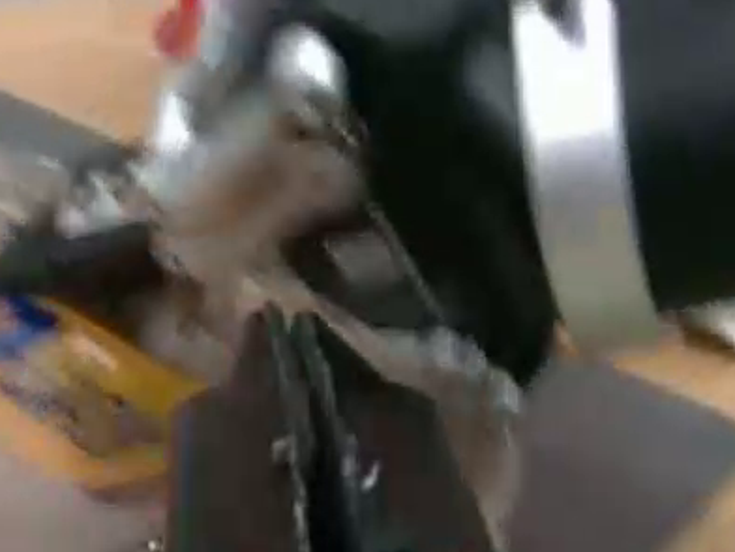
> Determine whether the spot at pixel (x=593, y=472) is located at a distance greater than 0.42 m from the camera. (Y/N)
N
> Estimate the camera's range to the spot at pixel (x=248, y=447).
Maybe 0.120 m.
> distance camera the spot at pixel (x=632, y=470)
Roughly 0.221 m.
